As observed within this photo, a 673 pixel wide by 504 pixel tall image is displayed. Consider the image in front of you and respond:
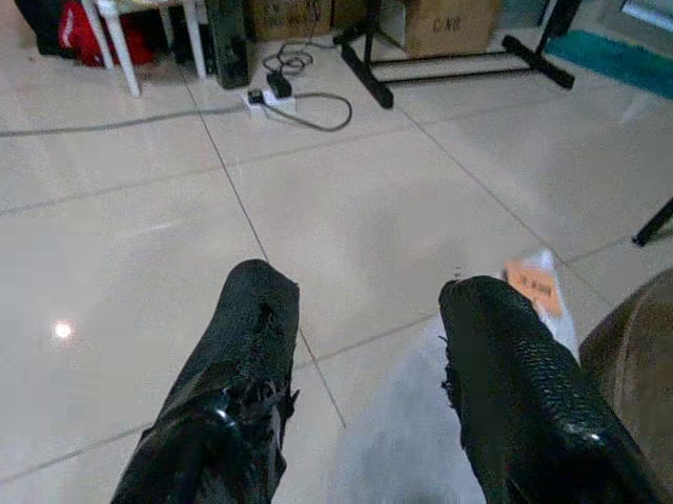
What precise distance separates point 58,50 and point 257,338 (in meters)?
1.634

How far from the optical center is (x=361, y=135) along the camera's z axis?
1.096m

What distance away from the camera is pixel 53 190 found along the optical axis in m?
0.915

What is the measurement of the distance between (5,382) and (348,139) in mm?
836

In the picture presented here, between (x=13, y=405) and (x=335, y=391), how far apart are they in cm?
46.6

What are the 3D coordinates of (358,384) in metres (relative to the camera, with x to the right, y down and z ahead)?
(0.029, 0.208, 0.653)

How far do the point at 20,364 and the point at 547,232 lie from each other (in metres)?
0.977

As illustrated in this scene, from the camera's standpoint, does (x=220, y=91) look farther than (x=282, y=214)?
Yes

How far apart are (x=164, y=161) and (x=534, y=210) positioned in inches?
33.22

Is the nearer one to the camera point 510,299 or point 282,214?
point 510,299

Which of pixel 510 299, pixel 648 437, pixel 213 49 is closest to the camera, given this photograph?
pixel 510 299

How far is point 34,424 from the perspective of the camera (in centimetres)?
59.8

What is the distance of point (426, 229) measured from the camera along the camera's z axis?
87.8 centimetres

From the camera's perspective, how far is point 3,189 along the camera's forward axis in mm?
912

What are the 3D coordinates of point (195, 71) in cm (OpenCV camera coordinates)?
(-43.7, -53.9, 129.5)

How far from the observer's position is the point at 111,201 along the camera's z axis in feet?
2.956

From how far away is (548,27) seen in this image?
1.411 metres

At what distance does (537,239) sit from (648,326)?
0.578 m

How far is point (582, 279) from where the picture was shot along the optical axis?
2.663ft

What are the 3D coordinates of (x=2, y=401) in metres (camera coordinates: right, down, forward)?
(-0.488, 0.222, 0.619)

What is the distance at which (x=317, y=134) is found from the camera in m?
1.091

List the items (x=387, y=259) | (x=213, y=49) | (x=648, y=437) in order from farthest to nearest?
(x=213, y=49) → (x=387, y=259) → (x=648, y=437)
